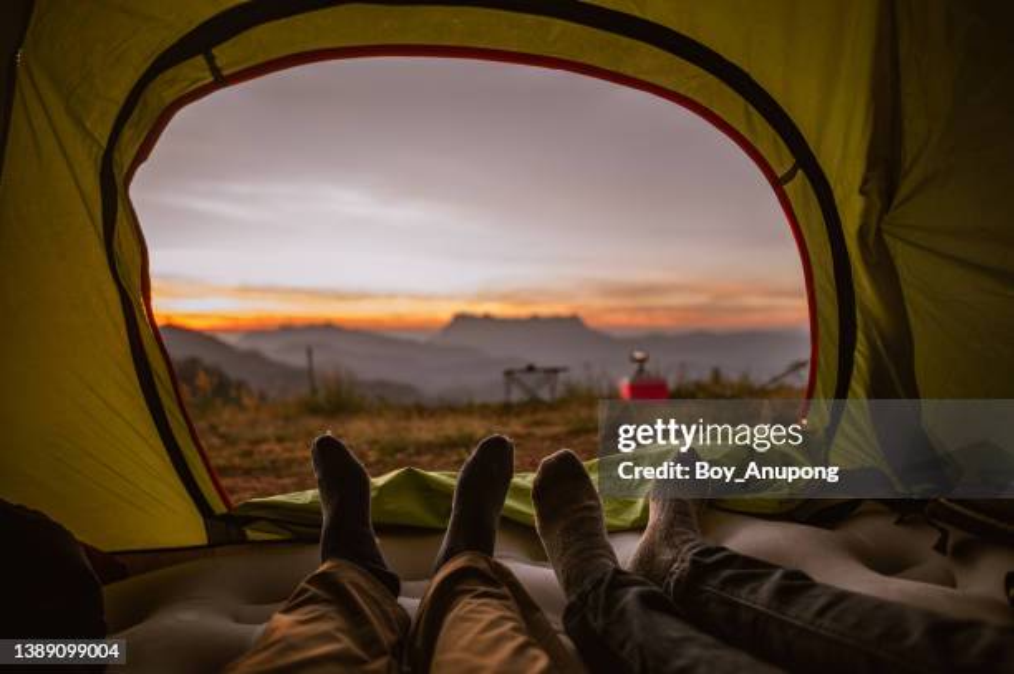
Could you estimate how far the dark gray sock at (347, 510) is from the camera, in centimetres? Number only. 107.1
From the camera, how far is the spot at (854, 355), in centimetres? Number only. 126.2
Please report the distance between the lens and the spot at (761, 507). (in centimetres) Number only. 120.5
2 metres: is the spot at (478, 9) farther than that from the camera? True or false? false
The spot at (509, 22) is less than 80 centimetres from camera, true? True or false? false
